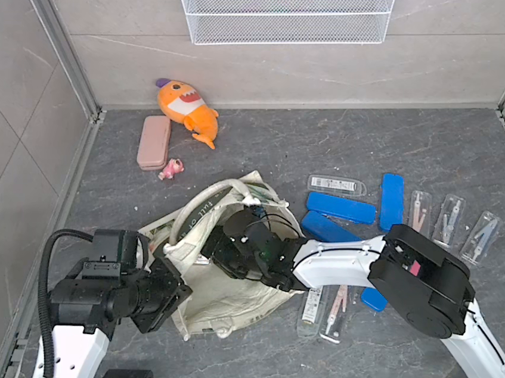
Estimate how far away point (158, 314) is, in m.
0.67
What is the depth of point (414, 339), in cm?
83.9
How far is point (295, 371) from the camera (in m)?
0.80
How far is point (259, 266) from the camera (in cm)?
74.3
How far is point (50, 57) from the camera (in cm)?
106.9
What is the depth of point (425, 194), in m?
1.04
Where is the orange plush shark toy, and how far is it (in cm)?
(180, 103), 112.8 cm
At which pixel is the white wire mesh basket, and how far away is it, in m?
(282, 9), 0.901 m
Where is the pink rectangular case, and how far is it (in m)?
(154, 141), 1.126 m
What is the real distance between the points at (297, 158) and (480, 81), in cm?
55.6
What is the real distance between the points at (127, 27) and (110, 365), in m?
0.75
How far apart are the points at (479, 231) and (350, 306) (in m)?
0.35
